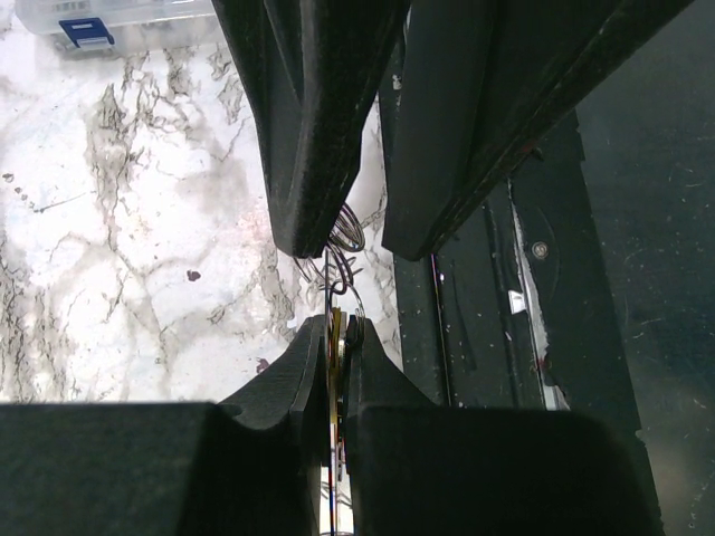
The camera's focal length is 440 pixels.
Based on this photo, what's the distance between the surface at column 127, row 324 and the surface at column 228, row 185?
[A] 29.8in [B] 16.0in [C] 8.6in [D] 4.6in
-> D
Measure the surface at column 55, row 390 to the surface at column 626, row 340, straight line.
[A] 7.4in [B] 3.6in [C] 15.1in
-> C
Give me the depth of the surface at column 448, row 207.
[A] 3.5in [B] 6.6in [C] 12.2in
-> A
